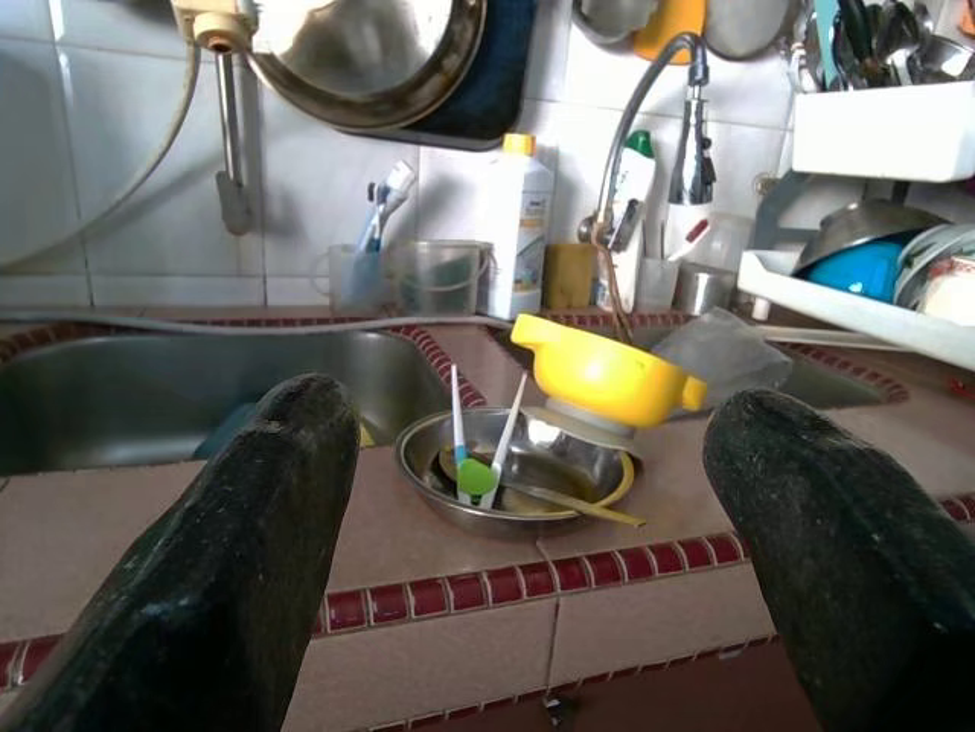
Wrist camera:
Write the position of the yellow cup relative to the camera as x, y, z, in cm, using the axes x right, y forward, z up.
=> 6.1, 38.6, -0.7
